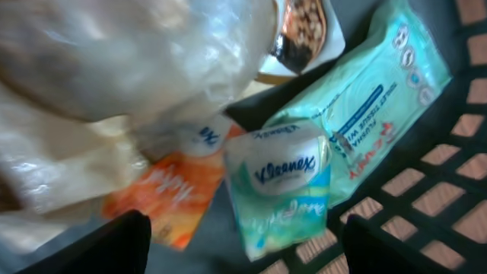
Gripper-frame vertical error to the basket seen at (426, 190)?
down: 2.3 centimeters
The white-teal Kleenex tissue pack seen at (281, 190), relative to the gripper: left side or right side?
right
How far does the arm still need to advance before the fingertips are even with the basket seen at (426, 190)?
5.0 centimeters
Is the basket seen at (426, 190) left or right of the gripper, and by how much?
right: 11.2 centimeters
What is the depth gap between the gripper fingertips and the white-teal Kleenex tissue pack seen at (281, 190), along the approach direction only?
2.8 centimeters
